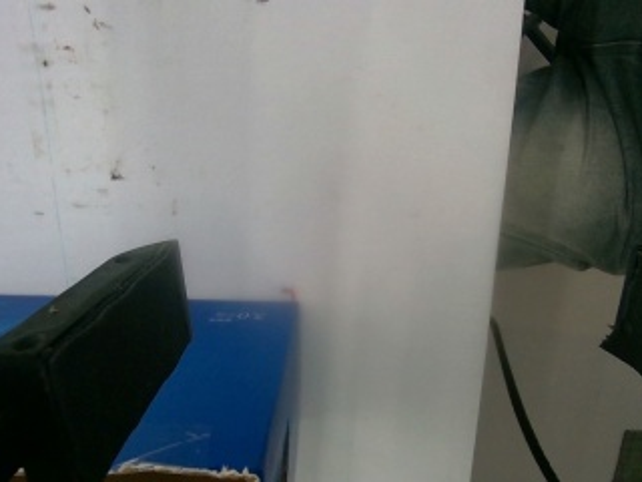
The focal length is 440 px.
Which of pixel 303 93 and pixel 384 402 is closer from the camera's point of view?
pixel 303 93

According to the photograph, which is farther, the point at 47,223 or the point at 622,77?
the point at 622,77

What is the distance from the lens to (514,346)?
1.00 m

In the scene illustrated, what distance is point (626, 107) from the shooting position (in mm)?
361

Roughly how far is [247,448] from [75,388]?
4.61 inches

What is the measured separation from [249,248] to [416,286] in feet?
0.39

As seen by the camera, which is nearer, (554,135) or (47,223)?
(47,223)

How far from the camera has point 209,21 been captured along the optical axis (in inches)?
10.61

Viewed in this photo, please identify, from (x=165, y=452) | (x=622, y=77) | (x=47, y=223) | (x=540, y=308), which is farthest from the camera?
(x=540, y=308)

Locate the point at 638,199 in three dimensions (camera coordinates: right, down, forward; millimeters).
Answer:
(287, -37, 367)

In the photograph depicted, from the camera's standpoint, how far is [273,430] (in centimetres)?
18.4

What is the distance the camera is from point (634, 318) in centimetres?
8.1

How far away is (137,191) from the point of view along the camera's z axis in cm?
29.6

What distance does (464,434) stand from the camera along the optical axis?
1.091 ft

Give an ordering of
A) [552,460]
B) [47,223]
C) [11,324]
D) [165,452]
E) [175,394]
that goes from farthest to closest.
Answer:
1. [552,460]
2. [47,223]
3. [11,324]
4. [175,394]
5. [165,452]

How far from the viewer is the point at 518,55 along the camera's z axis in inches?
10.57

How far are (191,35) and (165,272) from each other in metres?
0.23

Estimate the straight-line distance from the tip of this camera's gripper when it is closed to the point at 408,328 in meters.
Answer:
0.21

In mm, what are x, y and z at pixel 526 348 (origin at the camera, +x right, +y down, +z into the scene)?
(495, 258, 1006)

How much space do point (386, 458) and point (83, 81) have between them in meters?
0.34

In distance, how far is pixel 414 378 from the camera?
322 millimetres

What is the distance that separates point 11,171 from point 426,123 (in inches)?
10.60

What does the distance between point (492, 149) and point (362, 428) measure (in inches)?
8.95

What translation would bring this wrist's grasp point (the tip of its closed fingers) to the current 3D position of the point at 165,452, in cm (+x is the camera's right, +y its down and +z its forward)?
(-7.5, 6.9, 5.0)

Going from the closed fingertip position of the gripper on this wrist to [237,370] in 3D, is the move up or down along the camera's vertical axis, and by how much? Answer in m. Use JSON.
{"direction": "down", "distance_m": 0.057}

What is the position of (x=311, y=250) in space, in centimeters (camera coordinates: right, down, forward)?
(-0.5, 0.6, 30.1)

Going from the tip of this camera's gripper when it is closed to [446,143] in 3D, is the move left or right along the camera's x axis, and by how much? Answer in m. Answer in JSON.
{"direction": "right", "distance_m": 0.064}
